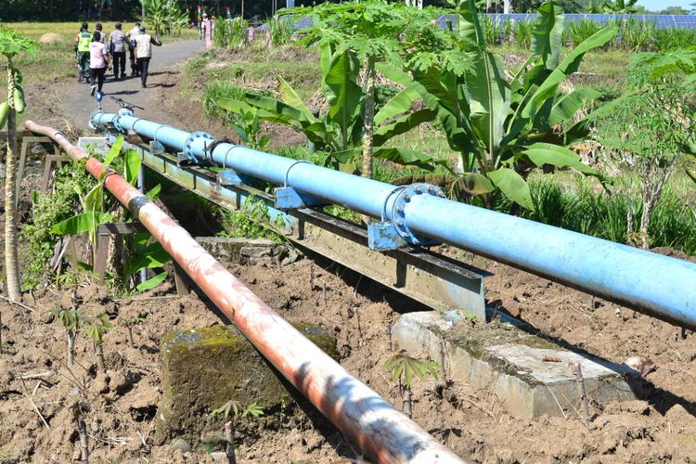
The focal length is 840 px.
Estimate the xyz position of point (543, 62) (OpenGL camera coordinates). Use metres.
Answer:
(1.91, 1.66, -8.20)

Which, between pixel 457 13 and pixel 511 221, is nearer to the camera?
pixel 511 221

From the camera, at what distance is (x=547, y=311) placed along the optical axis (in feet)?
16.9

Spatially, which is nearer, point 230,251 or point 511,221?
point 511,221

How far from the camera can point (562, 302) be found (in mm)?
5250

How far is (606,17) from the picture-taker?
2594cm

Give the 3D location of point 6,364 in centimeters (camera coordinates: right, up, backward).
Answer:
(-176, -68, -432)

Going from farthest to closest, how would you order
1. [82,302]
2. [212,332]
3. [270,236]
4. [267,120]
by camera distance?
[267,120] > [270,236] > [82,302] > [212,332]

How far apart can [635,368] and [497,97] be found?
14.3 feet

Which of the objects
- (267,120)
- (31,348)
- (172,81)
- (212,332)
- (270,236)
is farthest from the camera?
(172,81)

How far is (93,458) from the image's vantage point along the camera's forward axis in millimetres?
3443

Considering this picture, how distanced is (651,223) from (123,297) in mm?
4156

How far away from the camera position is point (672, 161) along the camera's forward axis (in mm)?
6039

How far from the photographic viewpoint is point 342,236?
5.71m

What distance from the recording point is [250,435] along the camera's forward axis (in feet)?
12.0

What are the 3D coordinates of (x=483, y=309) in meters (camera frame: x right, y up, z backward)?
(0.69, -0.39, -4.24)

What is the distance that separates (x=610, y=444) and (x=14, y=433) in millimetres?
2485

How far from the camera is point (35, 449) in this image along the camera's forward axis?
3549mm

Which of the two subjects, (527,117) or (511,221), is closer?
(511,221)

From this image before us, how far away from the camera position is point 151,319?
5148 mm

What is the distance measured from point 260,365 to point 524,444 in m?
1.19

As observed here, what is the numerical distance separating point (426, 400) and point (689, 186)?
683cm

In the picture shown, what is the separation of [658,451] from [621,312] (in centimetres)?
195
